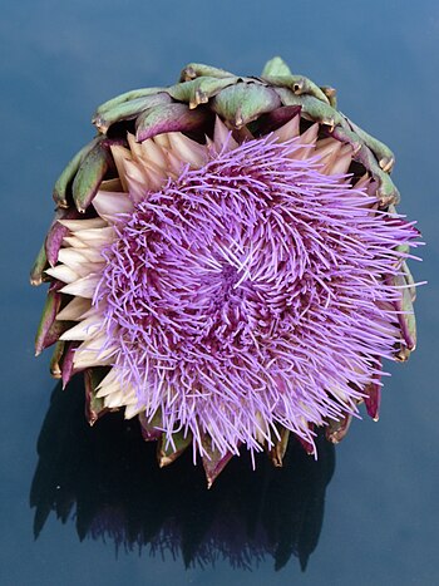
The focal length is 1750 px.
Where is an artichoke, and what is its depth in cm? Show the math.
Location: (227, 265)
Edge pixels: (220, 69), (220, 472)
Size in pixels = 472 − 69 = 403 px
Physical size ≈ 12.1 cm
Distance from the camera = focal length × physical size / size in pixels = 1750 × 12.1 / 403 = 52.5 cm
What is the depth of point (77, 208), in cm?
51.9
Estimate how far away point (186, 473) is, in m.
0.56
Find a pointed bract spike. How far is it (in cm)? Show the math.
Location: (128, 111)
Edge pixels: (93, 123), (168, 95)
Size in pixels = √((168 − 93)² + (123 − 95)²) = 80 px
Physical size ≈ 2.4 cm
Distance from the camera = focal length × physical size / size in pixels = 1750 × 2.4 / 80 = 52.5 cm
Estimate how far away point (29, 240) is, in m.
0.62
